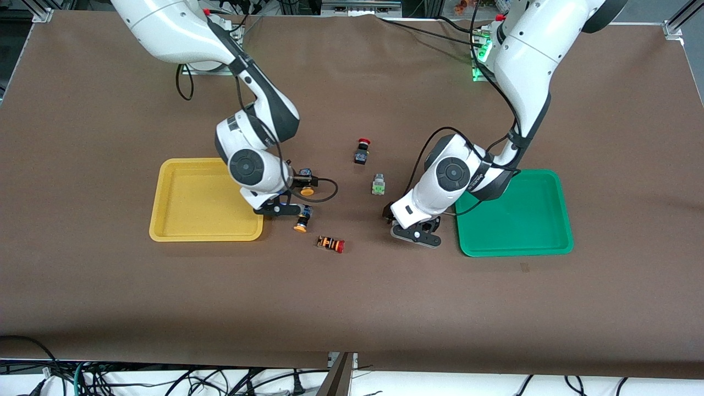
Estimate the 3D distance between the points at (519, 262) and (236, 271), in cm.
82.1
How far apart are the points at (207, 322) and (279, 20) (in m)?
1.063
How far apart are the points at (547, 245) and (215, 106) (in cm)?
114.2
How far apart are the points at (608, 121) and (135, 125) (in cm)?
157.4
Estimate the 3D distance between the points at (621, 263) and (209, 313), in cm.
118.7
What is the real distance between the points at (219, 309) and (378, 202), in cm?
55.0
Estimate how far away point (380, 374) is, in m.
0.953
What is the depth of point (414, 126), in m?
1.188
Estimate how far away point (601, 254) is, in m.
1.051
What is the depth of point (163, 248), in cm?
105.6
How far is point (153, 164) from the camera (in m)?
1.143
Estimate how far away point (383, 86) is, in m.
1.230
